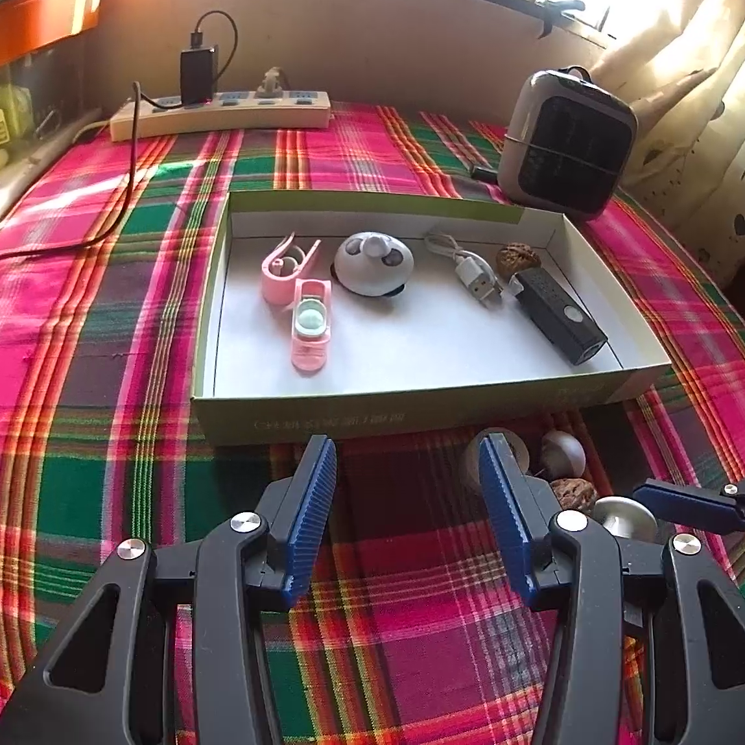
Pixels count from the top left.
(1) Using the pink clip at (284, 266) as the anchor, say whether the walnut at (515, 257) is right or left of it in the image.
[a] right
[b] left
Solution: [a]
(2) The walnut at (515, 257) stays put; if you carried the round white panda toy at (371, 263) there, would you move it right or left across the image?
[a] right
[b] left
Solution: [a]
(3) Which direction, right or left, would a robot push the pink clip at (284, 266) to get it to the box at (418, 360)?
[a] left
[b] right
Solution: [b]
